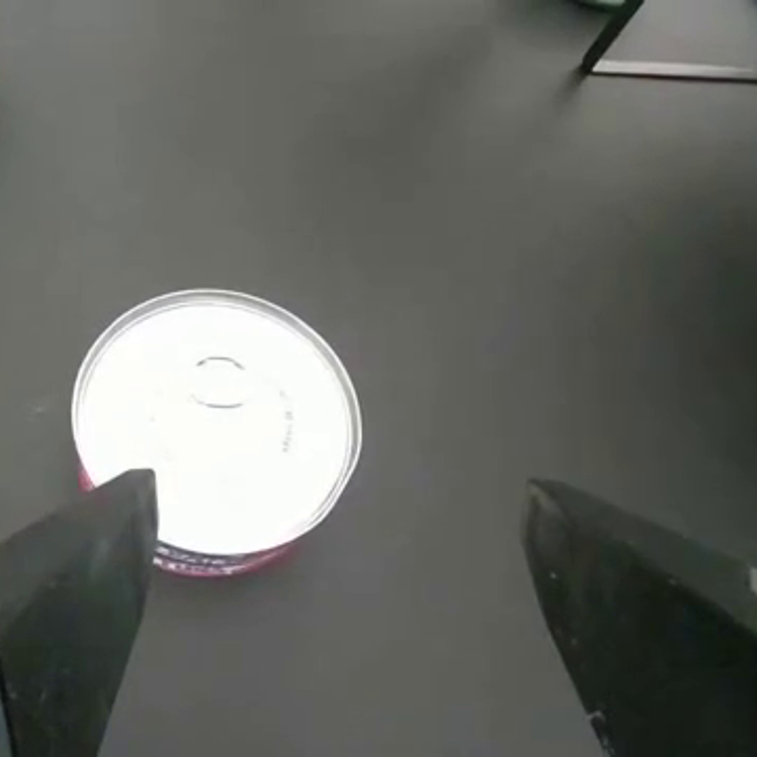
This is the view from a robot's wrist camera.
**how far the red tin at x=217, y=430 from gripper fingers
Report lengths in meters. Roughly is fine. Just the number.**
0.10

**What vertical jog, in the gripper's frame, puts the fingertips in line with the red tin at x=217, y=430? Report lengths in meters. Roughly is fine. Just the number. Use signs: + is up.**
-0.03

